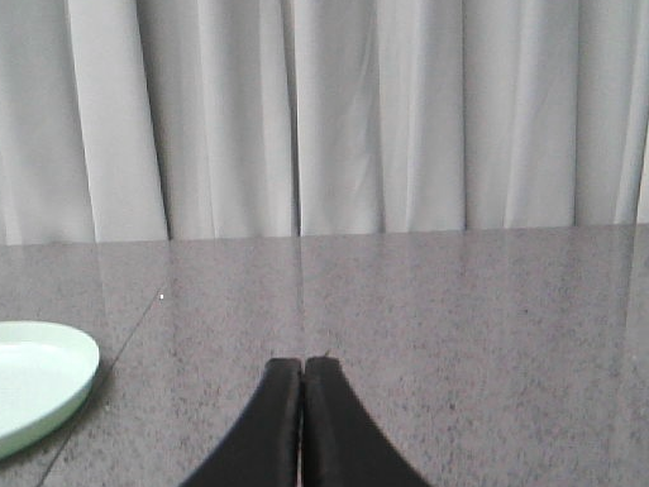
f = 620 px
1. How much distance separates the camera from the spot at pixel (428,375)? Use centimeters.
Around 43.1 cm.
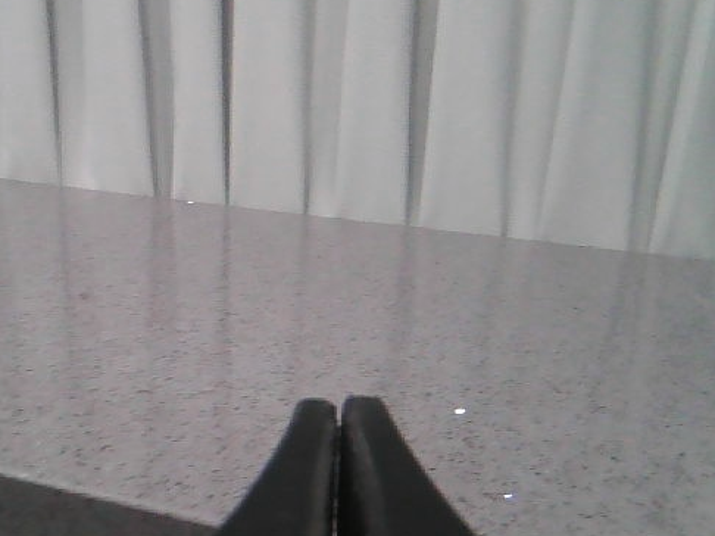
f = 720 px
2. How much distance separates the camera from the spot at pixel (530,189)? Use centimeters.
Around 89.0 cm.
